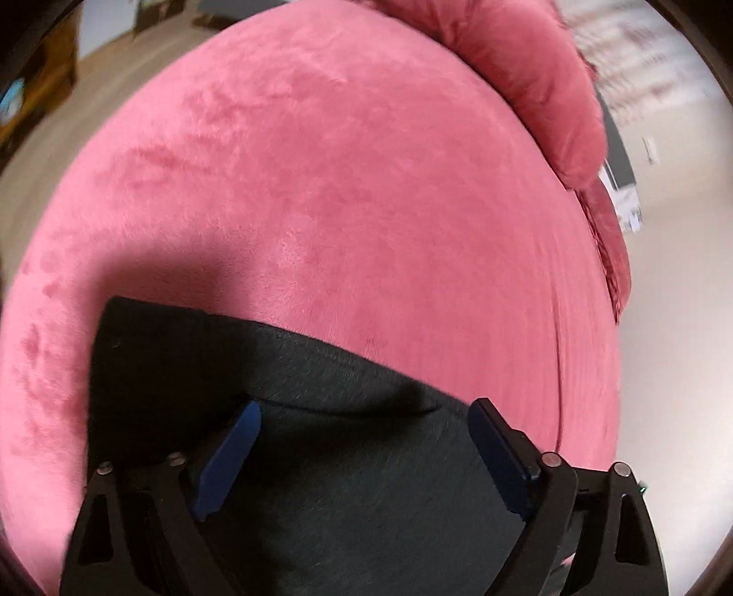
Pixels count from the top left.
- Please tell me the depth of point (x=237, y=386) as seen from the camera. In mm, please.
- The camera is 97 mm from point (x=237, y=386).
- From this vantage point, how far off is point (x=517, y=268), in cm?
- It's roughly 22.8 cm from the lens.
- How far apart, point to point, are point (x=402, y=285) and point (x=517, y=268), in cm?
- About 14.7 cm.
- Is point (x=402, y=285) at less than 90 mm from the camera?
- No
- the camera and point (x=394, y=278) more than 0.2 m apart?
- No
